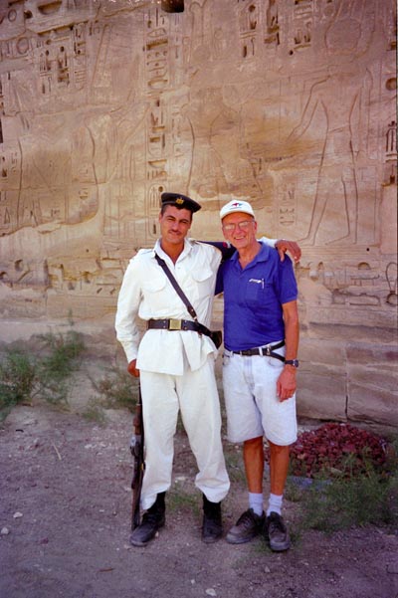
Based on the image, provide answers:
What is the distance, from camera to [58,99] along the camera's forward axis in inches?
247

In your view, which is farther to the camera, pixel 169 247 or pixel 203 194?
pixel 203 194

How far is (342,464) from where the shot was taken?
385cm

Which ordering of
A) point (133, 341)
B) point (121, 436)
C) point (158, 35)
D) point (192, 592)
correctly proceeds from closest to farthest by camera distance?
point (192, 592) < point (133, 341) < point (121, 436) < point (158, 35)

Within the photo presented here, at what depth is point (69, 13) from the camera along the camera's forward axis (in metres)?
6.04

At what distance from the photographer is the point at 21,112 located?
21.4 feet

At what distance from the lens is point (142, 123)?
223 inches

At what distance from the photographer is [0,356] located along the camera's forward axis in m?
6.47

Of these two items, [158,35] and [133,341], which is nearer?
[133,341]

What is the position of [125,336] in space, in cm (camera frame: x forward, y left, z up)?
(306, 44, -23)

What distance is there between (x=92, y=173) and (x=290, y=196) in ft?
8.28

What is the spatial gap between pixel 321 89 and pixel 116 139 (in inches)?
95.0

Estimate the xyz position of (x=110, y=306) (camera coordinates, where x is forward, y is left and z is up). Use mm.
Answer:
(6059, 1056, -95)

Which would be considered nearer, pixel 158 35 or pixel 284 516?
pixel 284 516

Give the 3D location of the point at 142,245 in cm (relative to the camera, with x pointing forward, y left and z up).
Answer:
(580, 64, 62)

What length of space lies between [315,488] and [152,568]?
1.28 metres

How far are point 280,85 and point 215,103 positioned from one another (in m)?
0.70

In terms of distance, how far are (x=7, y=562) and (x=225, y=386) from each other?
1.56 metres

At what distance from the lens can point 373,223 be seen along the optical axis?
4547 mm

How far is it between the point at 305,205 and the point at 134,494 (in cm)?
308

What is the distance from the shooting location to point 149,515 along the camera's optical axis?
3068mm

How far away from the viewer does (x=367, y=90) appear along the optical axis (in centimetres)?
449

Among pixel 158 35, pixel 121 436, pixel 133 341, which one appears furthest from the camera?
pixel 158 35
